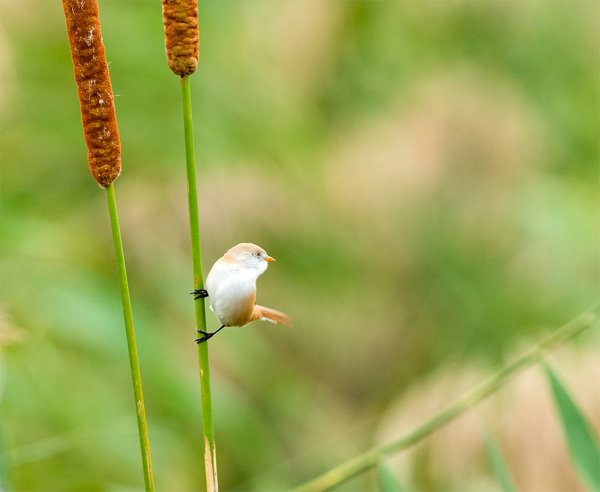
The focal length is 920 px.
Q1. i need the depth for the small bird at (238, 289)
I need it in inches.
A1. roughly 29.3in

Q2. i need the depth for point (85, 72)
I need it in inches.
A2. roughly 24.3in

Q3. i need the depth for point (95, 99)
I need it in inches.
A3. roughly 24.5in

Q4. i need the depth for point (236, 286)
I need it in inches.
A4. roughly 29.3in

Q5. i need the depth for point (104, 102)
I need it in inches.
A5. roughly 24.4in

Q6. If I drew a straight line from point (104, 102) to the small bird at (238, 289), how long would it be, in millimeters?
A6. roughly 198mm

